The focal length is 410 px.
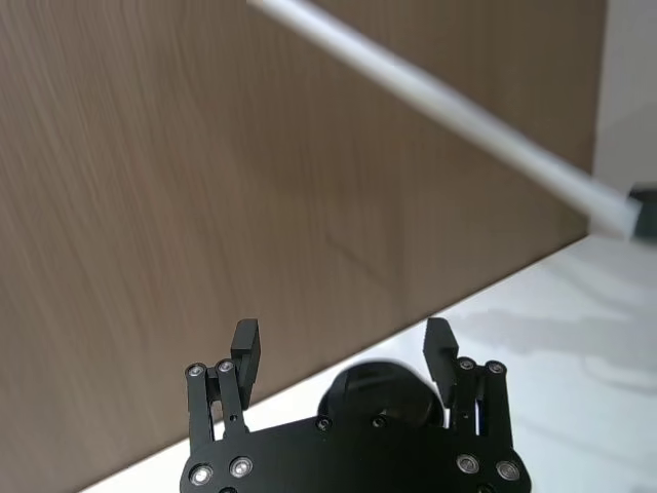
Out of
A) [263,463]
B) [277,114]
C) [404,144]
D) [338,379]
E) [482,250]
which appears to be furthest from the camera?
[482,250]

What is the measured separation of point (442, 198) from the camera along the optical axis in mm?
471

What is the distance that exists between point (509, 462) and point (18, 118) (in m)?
0.320

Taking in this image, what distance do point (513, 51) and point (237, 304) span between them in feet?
1.387

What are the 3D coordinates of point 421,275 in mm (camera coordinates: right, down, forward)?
(110, 33, 491)

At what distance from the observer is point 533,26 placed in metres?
0.478

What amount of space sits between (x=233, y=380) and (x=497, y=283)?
1.659ft

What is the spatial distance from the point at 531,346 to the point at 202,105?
40.7 centimetres

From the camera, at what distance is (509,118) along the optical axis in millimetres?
498

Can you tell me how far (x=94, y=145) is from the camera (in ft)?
0.932

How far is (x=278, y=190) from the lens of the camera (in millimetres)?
363

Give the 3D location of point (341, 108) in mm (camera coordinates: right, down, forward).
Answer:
(11, -129, 374)

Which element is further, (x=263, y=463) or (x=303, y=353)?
(x=303, y=353)

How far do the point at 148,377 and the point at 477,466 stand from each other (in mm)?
333

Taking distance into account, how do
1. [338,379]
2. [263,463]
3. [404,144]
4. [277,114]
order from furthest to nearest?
[404,144]
[277,114]
[338,379]
[263,463]

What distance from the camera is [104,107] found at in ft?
0.918

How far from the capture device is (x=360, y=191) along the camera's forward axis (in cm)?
40.9

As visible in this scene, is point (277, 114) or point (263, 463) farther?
point (277, 114)

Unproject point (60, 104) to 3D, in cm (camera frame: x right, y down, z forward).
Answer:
(-17.8, -9.5, 26.7)

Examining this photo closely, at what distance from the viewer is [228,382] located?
0.450 ft

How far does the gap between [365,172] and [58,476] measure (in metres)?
0.385

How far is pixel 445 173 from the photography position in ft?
1.515
